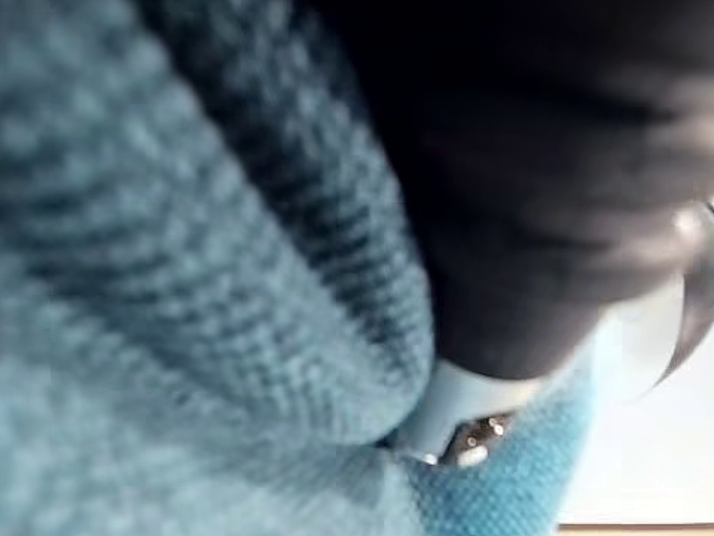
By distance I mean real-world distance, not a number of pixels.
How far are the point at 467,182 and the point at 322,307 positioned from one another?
1.13 inches

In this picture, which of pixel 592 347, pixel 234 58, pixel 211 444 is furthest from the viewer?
pixel 592 347

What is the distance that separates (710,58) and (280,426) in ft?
0.25

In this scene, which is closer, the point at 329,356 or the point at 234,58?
the point at 234,58

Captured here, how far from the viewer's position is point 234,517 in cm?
7.2

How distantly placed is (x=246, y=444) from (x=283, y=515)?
0.059 ft

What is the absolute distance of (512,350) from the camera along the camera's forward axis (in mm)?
86

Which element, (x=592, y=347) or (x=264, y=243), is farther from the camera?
(x=592, y=347)

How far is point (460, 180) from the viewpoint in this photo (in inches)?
2.57

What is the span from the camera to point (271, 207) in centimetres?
6.3

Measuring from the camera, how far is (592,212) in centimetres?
6.4

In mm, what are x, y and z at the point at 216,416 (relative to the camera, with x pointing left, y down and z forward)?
(22, 23, 69)

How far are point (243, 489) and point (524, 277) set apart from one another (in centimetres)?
5.9

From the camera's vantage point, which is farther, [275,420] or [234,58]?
[275,420]

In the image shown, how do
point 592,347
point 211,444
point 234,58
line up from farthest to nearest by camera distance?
1. point 592,347
2. point 211,444
3. point 234,58

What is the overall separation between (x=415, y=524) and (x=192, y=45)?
0.10m

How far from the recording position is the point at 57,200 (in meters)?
0.05

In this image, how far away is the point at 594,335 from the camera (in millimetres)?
98

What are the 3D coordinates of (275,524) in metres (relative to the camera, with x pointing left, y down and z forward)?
(0.015, 0.047, 0.080)

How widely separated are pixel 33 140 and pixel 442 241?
0.06 meters

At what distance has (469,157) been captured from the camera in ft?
0.20

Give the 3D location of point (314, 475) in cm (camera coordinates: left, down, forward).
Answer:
(0.9, 4.2, 8.9)

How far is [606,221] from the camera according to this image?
0.07 meters
